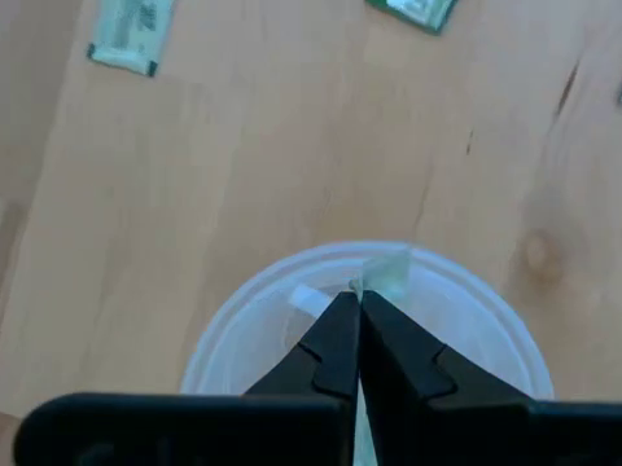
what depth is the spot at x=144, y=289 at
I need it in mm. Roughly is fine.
197
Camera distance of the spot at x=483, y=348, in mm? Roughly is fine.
194
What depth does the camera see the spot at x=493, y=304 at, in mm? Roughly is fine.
197
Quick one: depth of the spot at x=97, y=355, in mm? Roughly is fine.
196
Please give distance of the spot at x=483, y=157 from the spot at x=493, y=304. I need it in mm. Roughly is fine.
70
